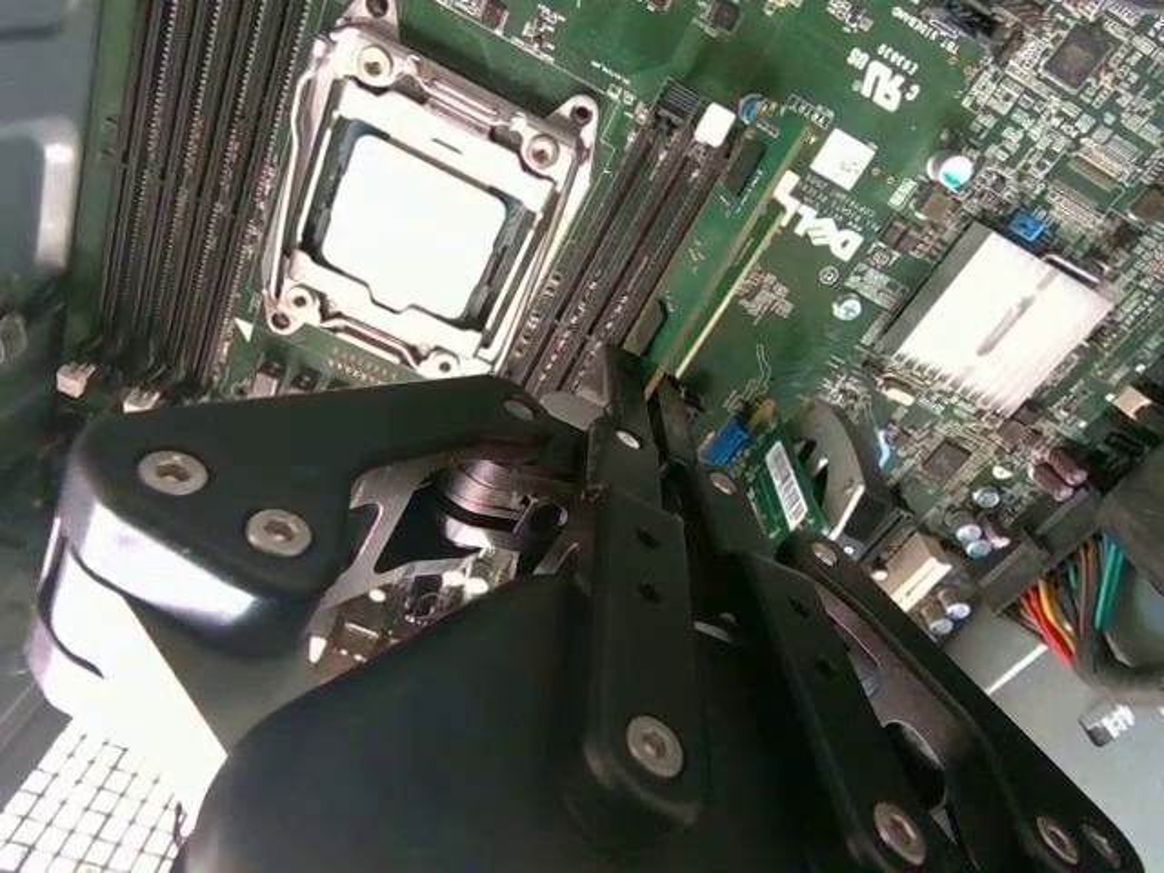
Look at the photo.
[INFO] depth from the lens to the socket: 19.7 cm
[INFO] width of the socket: 7.7 cm
